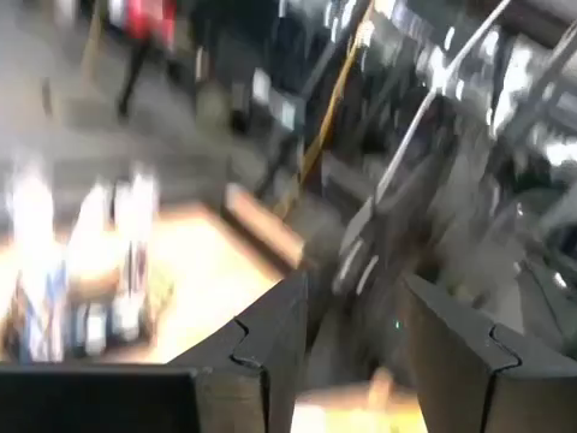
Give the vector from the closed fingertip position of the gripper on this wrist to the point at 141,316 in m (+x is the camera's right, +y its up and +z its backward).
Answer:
(-0.209, -0.111, -0.409)

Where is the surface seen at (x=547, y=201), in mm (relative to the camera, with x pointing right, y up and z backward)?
(2098, 123, -2995)

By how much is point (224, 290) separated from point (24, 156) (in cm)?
198.3

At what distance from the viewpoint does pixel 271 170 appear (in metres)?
2.52

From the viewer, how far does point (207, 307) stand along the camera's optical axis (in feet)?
2.10

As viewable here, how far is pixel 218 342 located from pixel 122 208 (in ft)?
1.43

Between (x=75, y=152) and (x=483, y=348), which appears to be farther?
(x=75, y=152)

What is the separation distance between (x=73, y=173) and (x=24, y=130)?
1.434ft

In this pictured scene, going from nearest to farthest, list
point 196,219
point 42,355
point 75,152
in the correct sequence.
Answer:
point 42,355
point 196,219
point 75,152

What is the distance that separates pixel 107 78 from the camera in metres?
3.66

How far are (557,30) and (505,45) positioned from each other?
0.35m

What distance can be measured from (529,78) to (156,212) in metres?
3.19

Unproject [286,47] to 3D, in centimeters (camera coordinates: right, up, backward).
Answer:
(-1.2, 156.0, -360.8)

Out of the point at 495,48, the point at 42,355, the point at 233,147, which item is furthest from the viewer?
the point at 233,147

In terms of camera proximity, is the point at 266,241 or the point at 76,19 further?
the point at 76,19

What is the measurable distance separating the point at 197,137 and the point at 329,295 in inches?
138.12

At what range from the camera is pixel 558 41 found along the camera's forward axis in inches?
106.87

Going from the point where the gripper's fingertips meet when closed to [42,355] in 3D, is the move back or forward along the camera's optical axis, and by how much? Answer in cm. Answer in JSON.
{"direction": "forward", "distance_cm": 28.9}

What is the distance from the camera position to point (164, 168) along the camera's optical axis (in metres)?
2.82

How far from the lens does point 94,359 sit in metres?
0.47

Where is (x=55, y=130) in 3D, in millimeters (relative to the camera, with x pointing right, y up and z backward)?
(-1441, 534, -2509)

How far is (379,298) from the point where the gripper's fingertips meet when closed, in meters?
0.21

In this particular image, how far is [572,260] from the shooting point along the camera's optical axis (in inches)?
116.71

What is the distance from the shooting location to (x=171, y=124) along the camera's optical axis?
3.54 meters

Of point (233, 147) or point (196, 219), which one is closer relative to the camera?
point (196, 219)

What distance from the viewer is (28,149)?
222.1 centimetres

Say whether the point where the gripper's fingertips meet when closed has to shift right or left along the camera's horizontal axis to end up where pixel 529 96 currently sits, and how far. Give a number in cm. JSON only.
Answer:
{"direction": "right", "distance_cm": 187.8}
